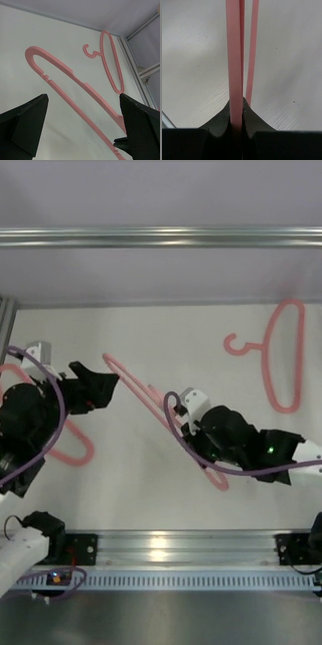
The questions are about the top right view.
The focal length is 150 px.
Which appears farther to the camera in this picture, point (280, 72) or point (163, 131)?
point (280, 72)

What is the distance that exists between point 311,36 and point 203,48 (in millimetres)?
211

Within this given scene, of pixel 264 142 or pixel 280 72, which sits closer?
pixel 264 142

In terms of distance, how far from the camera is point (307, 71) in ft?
0.924

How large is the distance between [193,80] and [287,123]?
19.7 cm

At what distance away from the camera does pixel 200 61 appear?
0.976 feet

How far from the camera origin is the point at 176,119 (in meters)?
0.296

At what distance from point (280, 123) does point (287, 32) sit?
173 millimetres

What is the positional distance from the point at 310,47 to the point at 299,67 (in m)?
0.042

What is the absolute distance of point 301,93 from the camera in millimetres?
281

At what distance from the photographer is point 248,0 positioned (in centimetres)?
29.6

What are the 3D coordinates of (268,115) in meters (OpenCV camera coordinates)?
(0.049, 0.066, 0.283)

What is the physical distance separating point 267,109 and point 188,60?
181 millimetres

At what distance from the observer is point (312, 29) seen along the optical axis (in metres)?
0.284

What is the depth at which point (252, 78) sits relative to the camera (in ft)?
0.946

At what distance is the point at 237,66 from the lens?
0.264 ft

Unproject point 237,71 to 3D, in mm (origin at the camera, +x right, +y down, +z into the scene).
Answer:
(-2, -5, 81)

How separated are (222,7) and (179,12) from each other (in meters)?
0.089

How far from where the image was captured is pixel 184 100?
29.7 cm

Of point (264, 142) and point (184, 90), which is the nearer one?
point (264, 142)

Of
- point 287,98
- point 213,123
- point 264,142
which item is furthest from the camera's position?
point 287,98

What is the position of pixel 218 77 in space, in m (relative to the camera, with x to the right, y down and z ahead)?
(-0.046, -0.006, 0.294)

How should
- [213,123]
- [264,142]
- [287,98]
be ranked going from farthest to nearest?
[287,98] → [213,123] → [264,142]
